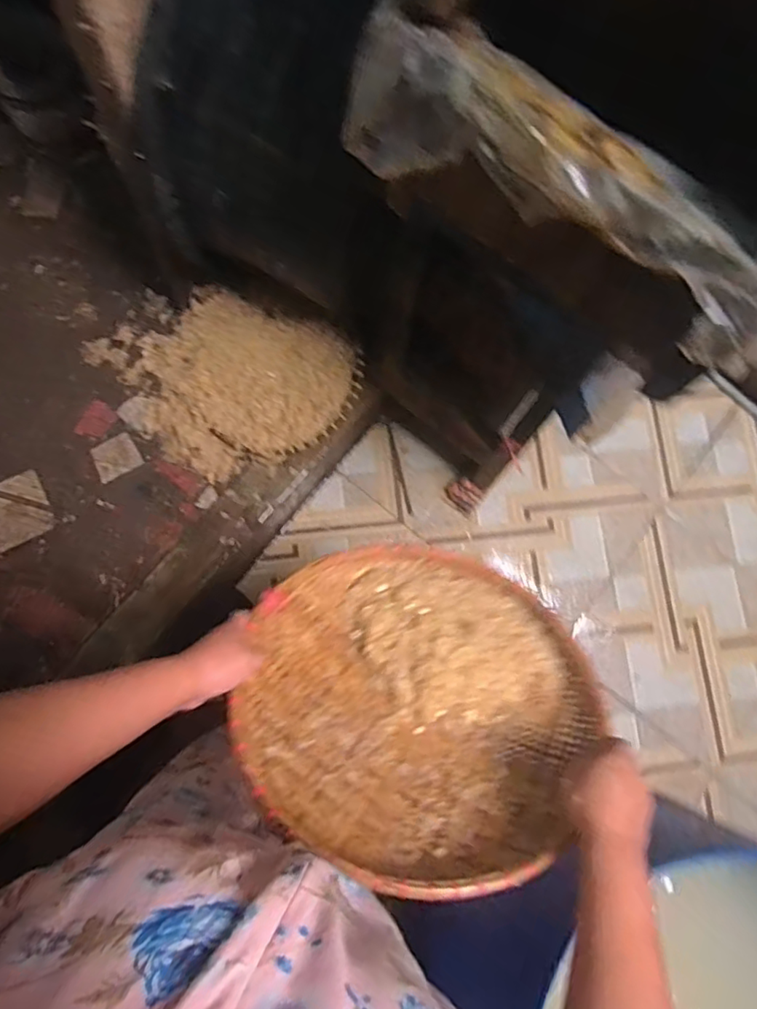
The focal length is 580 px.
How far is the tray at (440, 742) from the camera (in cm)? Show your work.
Opposite edges: (228, 721), (608, 721)
Real size ≈ 38.2 cm
Apparent size = 608 - 228 = 380 px
Depth = focal length * real size / apparent size = 580 * 38.2 / 380 = 58.3 cm
